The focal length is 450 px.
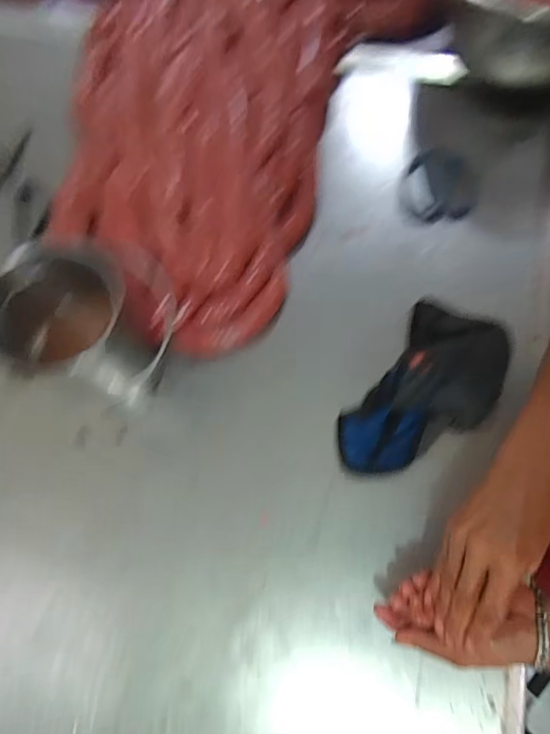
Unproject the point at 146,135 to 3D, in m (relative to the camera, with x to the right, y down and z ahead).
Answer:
(-0.132, -0.236, 0.620)

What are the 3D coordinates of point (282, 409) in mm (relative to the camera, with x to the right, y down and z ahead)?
(16, 65, 559)

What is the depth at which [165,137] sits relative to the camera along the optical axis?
614mm

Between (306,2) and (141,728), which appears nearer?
(141,728)

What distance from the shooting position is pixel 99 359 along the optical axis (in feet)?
1.56

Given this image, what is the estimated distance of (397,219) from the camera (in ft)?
2.00

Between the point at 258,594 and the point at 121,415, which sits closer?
the point at 258,594

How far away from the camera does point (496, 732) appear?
34.2 cm

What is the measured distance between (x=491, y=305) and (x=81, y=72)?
1.997 ft

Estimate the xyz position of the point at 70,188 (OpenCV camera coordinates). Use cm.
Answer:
(-22.3, -18.1, 63.4)

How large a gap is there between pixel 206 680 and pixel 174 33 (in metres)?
0.73

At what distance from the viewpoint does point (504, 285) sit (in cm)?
54.6

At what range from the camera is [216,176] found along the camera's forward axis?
22.83 inches

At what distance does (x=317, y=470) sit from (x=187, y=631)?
229 millimetres

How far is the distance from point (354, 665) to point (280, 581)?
120 mm

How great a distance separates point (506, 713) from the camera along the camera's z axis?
345mm

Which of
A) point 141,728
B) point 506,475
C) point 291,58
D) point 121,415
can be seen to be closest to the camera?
point 506,475

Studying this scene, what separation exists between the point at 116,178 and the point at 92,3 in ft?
1.18

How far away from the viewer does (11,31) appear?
824mm

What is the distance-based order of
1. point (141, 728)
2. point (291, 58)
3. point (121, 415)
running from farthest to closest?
point (291, 58)
point (121, 415)
point (141, 728)

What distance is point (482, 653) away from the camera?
301mm

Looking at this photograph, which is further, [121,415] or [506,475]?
[121,415]

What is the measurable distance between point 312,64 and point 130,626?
0.69 metres
